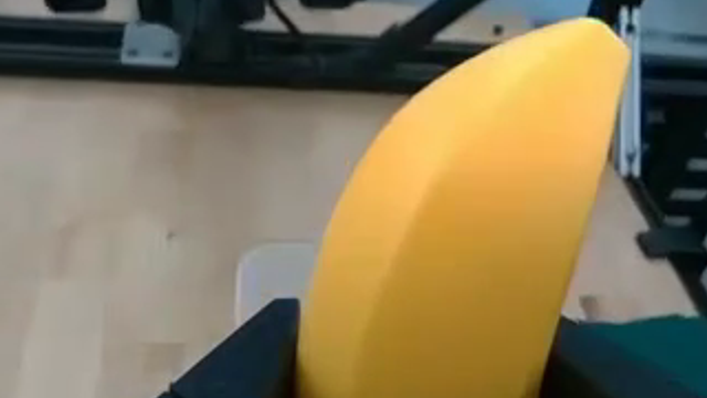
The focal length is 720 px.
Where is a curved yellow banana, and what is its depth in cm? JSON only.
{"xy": [454, 233], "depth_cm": 7.4}
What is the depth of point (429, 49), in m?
0.716
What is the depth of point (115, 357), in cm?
43.2
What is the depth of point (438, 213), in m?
0.074
